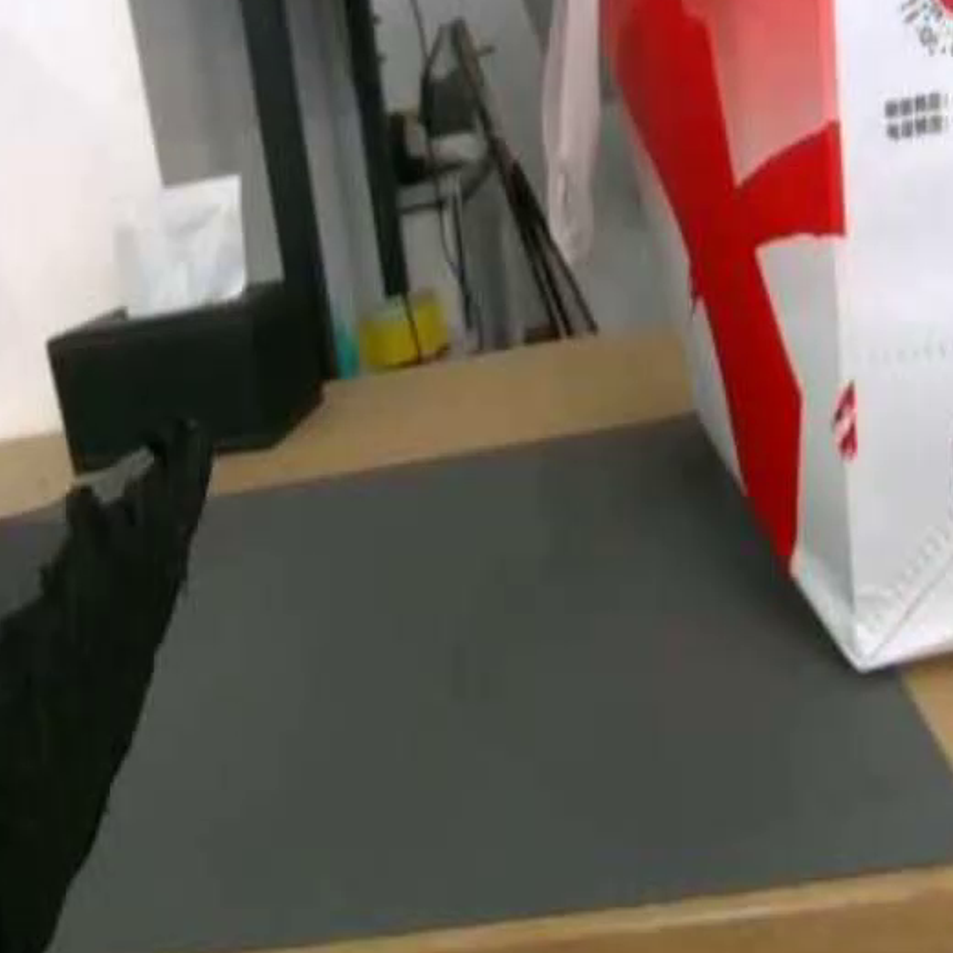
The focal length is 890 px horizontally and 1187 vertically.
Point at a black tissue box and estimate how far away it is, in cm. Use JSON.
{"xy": [233, 367], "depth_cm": 75.5}
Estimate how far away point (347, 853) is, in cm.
33.7
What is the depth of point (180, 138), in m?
0.961
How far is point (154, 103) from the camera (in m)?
0.916
